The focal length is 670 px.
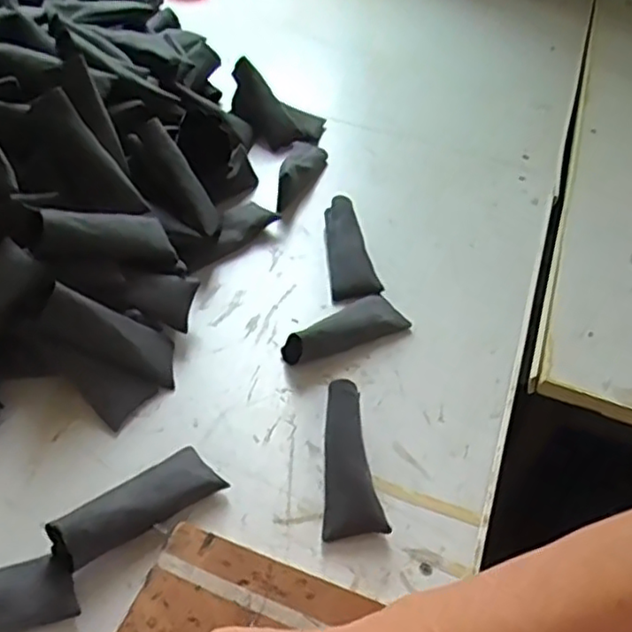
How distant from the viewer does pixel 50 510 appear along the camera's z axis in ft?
1.41

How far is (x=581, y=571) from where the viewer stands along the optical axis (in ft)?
0.85

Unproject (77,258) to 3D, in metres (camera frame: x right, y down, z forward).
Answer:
(-0.167, -0.040, 0.466)

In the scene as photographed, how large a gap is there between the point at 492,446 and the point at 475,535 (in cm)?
7.4

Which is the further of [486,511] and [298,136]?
[298,136]

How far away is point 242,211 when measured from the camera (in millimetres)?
621

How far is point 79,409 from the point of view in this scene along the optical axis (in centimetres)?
47.1

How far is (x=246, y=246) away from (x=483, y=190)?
0.832 feet

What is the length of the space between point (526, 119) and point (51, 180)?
1.793 ft

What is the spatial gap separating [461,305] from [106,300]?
0.950ft

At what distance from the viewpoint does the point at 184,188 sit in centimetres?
55.7

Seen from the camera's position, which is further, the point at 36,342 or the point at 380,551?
the point at 36,342

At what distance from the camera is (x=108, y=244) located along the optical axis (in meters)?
0.48

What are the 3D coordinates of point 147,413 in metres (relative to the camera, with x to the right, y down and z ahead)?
(-0.121, 0.070, 0.480)

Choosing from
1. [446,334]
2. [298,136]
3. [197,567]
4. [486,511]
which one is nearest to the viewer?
[197,567]

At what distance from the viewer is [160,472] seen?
0.43 meters

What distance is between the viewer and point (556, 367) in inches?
20.63

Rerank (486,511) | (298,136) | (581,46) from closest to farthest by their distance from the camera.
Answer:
(486,511), (298,136), (581,46)

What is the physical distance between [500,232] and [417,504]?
309mm

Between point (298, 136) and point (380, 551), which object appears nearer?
point (380, 551)

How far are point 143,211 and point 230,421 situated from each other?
185 mm

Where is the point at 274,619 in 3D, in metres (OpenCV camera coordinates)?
(-0.023, 0.170, 0.375)

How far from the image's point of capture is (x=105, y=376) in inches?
18.43
